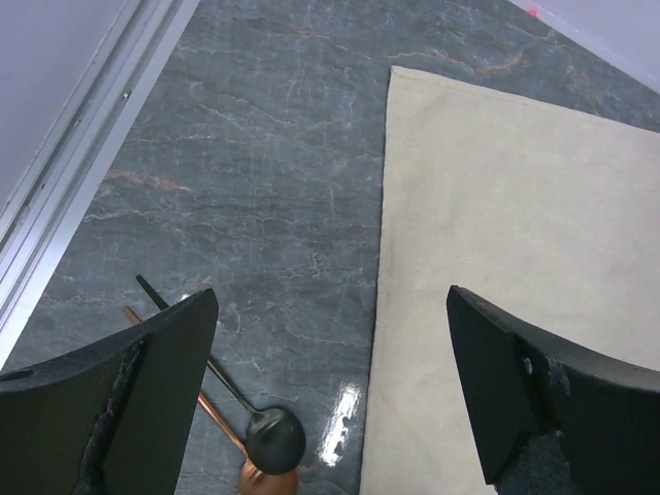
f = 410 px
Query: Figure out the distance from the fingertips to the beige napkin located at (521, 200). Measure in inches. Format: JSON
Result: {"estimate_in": 14.8}
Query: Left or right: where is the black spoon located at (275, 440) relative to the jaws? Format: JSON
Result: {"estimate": "left"}
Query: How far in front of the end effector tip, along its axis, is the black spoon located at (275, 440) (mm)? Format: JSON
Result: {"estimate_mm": 9}
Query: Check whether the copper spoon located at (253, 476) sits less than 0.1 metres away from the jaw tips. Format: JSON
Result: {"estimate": false}
